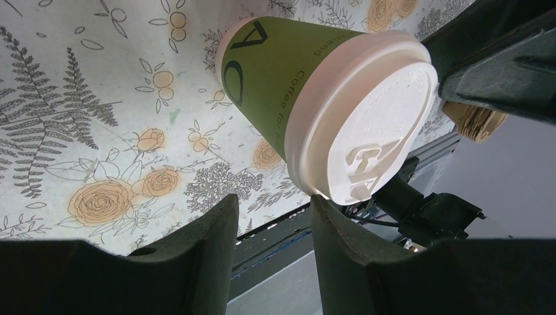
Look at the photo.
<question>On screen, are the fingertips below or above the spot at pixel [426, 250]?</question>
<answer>Above</answer>
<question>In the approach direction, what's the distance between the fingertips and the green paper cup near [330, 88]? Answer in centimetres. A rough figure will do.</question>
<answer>1 cm</answer>
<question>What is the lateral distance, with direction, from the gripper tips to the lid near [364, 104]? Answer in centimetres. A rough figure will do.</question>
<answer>Right: 4 cm</answer>
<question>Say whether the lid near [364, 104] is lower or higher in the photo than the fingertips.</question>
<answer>Higher</answer>
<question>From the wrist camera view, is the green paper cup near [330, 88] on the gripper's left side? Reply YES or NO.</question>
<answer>NO</answer>
